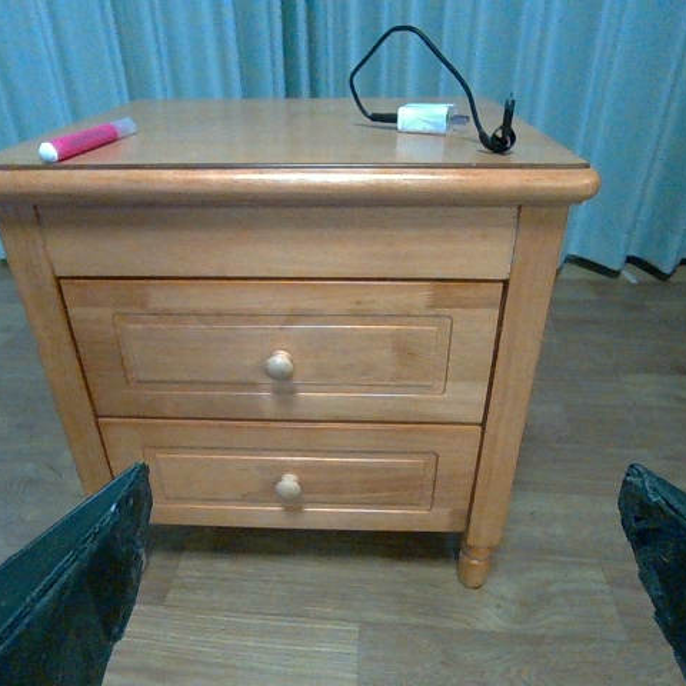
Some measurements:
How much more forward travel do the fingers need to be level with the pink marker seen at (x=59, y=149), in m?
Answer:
0.382m.
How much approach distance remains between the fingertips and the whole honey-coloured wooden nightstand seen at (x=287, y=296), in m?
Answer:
0.359m.
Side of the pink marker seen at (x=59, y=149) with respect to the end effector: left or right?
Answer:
Left.
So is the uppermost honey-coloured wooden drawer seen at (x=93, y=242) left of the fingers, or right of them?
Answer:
Left.
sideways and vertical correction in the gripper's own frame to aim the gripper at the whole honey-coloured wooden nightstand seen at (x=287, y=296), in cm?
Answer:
Left: 4.3cm and down: 13.0cm.
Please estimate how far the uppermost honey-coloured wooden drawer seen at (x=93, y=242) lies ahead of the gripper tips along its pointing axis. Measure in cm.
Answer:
36.7cm.
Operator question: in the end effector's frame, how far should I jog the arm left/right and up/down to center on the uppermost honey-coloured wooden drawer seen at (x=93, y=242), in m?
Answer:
Left: 0.200m and down: 0.085m.
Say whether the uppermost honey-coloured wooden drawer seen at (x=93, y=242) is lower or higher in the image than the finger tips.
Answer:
Higher.
